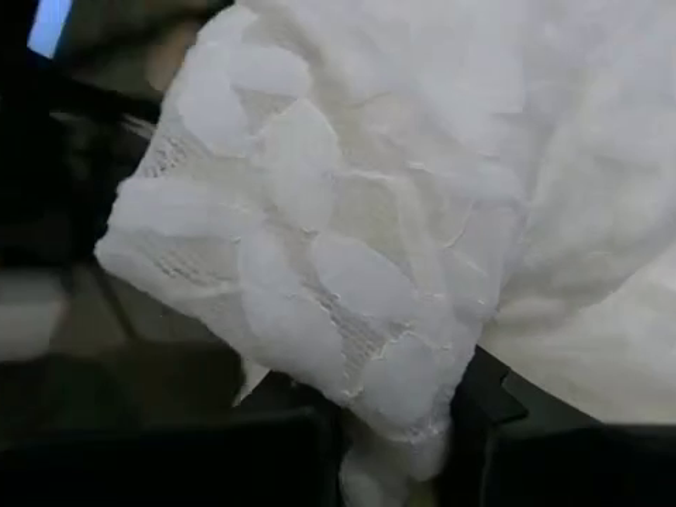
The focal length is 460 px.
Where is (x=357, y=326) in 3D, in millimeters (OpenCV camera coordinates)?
(3, 12, 73)

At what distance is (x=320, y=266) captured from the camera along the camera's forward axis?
0.074 meters

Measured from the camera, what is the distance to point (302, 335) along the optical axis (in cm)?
7.3

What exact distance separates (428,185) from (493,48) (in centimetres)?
3.5

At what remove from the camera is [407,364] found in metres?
0.073

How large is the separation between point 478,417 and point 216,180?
5.4 centimetres

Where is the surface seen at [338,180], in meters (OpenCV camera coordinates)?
(0.000, -0.012, 0.078)

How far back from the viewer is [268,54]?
8.3cm

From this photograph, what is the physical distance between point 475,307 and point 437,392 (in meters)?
0.016

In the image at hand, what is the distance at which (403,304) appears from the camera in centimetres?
7.4

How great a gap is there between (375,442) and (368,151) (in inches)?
1.93

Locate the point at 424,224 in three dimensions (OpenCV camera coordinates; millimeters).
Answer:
(15, -5, 77)

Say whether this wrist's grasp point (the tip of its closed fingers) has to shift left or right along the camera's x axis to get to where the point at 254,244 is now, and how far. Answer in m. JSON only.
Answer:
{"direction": "left", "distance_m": 0.027}

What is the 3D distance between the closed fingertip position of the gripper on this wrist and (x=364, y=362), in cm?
3.7

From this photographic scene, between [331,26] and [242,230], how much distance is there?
0.045 m

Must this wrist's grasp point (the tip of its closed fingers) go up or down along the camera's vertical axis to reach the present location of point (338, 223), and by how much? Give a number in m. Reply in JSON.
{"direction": "up", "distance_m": 0.024}

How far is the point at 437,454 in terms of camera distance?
0.075 metres

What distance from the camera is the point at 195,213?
0.244 ft

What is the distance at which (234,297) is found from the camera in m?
0.074

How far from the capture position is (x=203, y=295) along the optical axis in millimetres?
74

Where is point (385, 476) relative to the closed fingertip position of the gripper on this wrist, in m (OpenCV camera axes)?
(-0.005, 0.019, -0.031)
